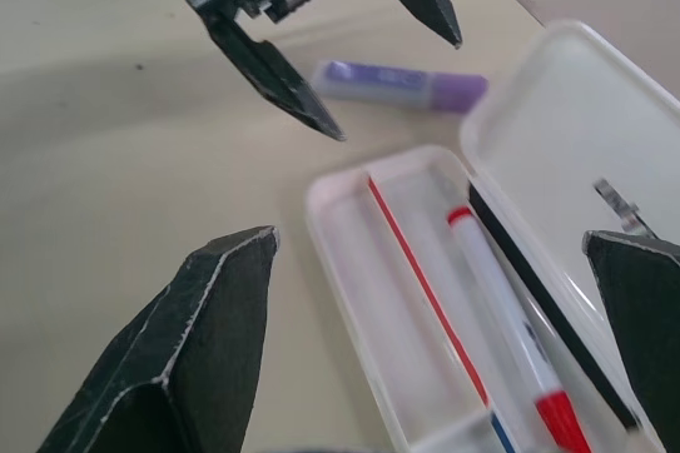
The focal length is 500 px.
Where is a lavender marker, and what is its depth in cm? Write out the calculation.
Pixel: (397, 85)
Edges: (397, 107), (401, 68)
Size in the image = √((401 - 397)² + (107 - 68)²) = 39 px
Real size ≈ 2.5 cm
Depth = focal length × real size / size in the image = 500 × 2.5 / 39 = 32.1 cm
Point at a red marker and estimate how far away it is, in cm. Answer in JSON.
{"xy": [512, 338], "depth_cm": 21.4}
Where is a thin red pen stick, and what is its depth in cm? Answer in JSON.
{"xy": [430, 295], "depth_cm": 23.0}
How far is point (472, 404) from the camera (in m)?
0.203
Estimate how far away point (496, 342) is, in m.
0.218
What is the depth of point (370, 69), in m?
0.313
